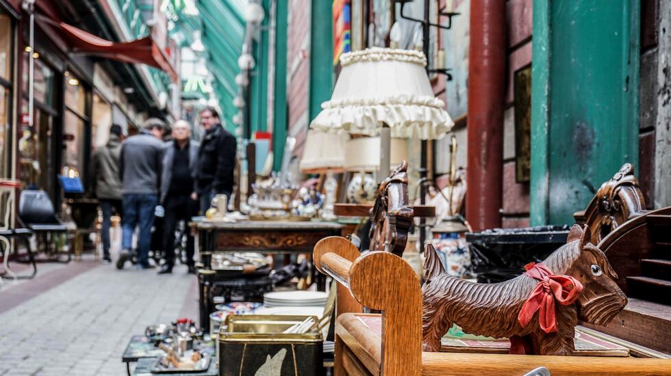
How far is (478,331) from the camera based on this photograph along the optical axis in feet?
3.58

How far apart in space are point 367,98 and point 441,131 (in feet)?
1.49

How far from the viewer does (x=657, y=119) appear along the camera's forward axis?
2158 millimetres

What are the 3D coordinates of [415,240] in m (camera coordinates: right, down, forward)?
(0.34, 0.22, 3.00)

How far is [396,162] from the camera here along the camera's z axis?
418cm

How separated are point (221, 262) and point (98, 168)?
567cm

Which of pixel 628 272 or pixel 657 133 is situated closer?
pixel 628 272

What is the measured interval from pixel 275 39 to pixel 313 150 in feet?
39.9

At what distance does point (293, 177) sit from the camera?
33.8 ft

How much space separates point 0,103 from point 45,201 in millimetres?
1262

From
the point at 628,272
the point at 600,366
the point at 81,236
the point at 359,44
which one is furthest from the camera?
the point at 81,236

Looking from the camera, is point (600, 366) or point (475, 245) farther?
point (475, 245)

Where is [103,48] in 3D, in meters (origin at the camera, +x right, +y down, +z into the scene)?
(-3.38, -2.03, 10.48)

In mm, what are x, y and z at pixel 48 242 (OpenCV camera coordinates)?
(-3945, 749, 9906)

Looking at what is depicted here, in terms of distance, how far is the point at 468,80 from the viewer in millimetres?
3510

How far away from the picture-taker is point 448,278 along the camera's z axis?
1.11 metres

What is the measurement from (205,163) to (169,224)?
3.18ft

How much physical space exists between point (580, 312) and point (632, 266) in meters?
0.50

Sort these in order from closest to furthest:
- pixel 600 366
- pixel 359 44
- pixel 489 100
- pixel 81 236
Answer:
pixel 600 366 → pixel 489 100 → pixel 359 44 → pixel 81 236

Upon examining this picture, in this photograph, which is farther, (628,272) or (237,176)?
(237,176)

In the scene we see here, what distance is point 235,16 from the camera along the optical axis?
22.2 meters

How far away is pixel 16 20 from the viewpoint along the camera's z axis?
8633 mm

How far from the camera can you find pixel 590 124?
247 cm
